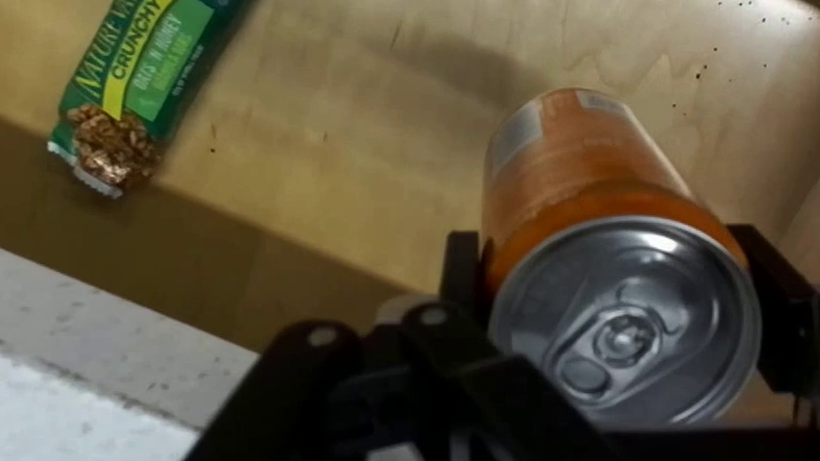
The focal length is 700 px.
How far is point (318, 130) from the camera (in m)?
0.298
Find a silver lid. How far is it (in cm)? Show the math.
Pixel: (625, 308)
Edge pixels: (543, 243), (737, 395)
Size in the image = √((737 - 543)² + (395 - 243)²) = 246 px
Actual size ≈ 5.1 cm
Distance = focal length · actual size / size in the image = 700 · 5.1 / 246 = 14.5 cm
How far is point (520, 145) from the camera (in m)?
0.186
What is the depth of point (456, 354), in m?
0.111
